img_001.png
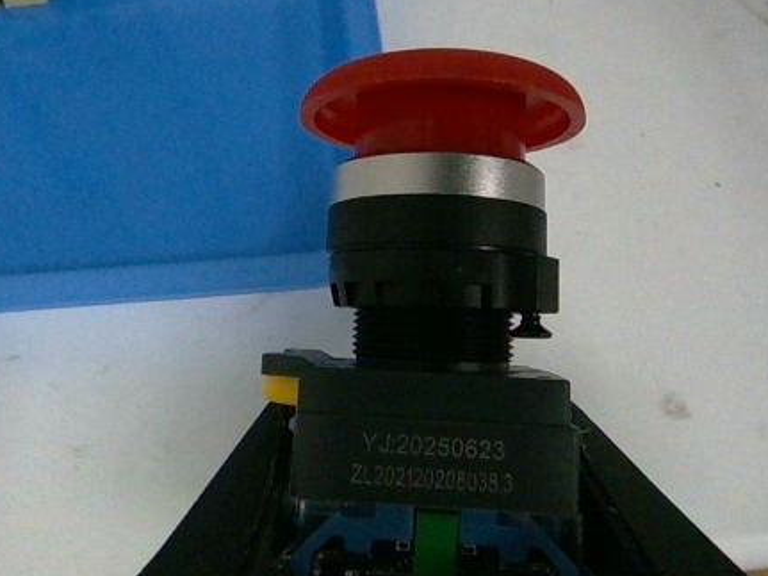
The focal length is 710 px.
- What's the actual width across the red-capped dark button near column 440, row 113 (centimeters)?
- 1.2 centimetres
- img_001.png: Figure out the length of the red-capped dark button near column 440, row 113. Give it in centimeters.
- 3.4 centimetres
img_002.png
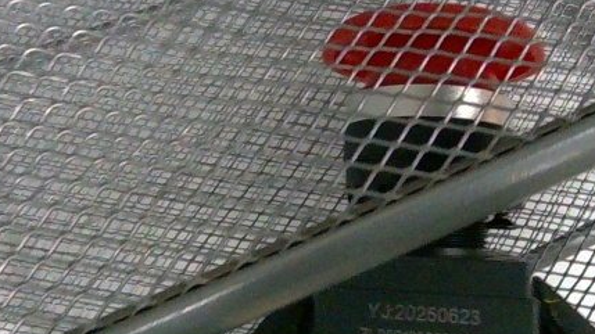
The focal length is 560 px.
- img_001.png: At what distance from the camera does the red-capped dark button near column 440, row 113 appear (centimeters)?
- 8.3 centimetres
